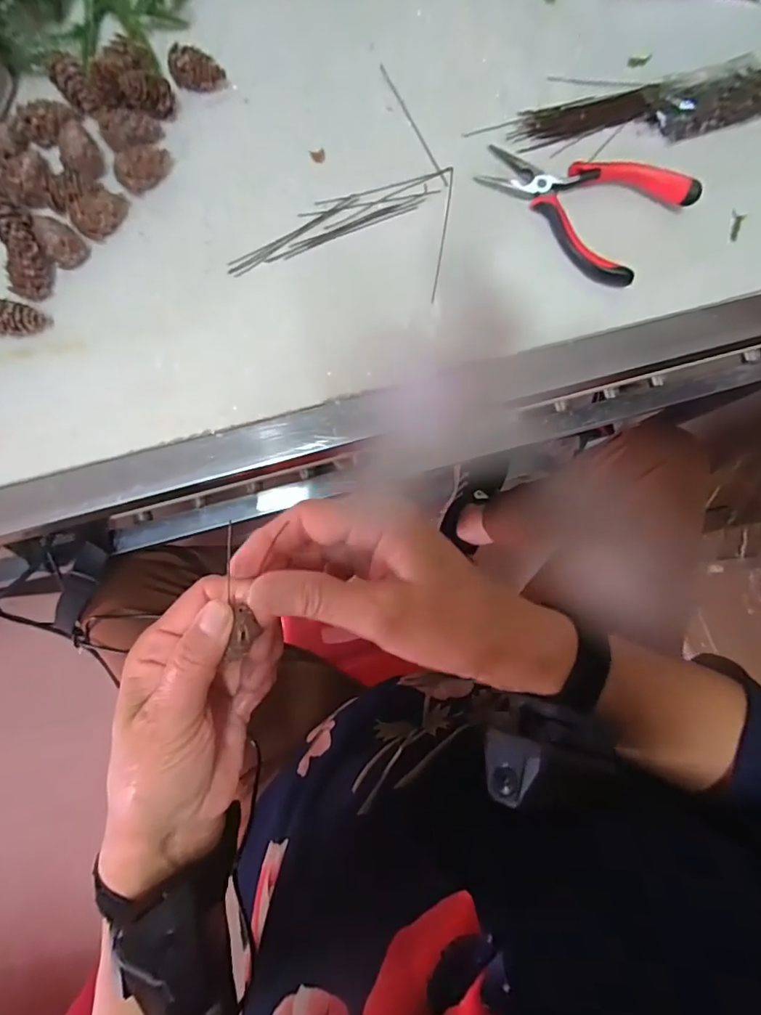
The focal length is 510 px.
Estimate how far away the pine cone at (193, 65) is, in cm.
34.2
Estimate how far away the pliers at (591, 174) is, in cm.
34.9
